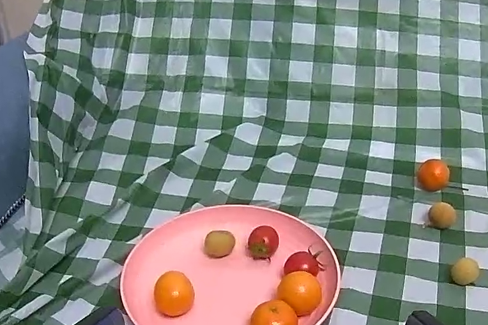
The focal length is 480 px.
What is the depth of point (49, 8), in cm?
61.4
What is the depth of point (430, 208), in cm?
50.0
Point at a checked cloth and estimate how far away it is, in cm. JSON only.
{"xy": [398, 30], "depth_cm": 63.9}
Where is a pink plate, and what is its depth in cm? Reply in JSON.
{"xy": [168, 241], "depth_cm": 47.4}
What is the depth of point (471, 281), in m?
0.421
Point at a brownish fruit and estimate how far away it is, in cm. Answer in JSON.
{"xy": [441, 215], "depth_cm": 48.9}
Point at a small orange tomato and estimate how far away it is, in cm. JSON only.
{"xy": [434, 175], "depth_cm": 53.1}
